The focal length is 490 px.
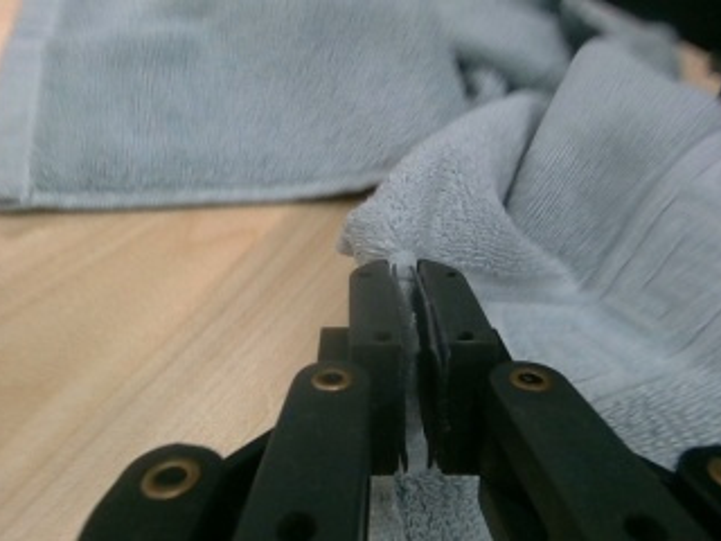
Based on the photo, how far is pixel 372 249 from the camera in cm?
13.1

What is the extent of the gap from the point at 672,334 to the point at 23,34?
27.6cm

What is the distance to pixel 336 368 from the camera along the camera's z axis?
7.4 cm

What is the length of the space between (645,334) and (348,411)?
0.136 metres

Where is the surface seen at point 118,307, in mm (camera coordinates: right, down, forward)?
(-77, 12, 154)

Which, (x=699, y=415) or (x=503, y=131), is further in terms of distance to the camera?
(x=503, y=131)

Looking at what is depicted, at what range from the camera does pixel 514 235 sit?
164 mm

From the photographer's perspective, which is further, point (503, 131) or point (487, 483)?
point (503, 131)

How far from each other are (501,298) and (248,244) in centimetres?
9.3

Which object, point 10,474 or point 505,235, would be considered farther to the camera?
point 505,235

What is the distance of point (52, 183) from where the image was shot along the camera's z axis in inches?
6.78

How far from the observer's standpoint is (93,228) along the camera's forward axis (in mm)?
168

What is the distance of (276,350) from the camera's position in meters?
0.161

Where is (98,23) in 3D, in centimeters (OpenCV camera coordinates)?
(-11.8, -11.1, 21.7)

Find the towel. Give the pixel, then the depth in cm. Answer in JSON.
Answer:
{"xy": [600, 204], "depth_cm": 17.5}

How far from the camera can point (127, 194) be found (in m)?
0.179

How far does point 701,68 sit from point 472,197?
1.243 ft

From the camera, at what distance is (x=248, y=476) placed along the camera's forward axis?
64 mm
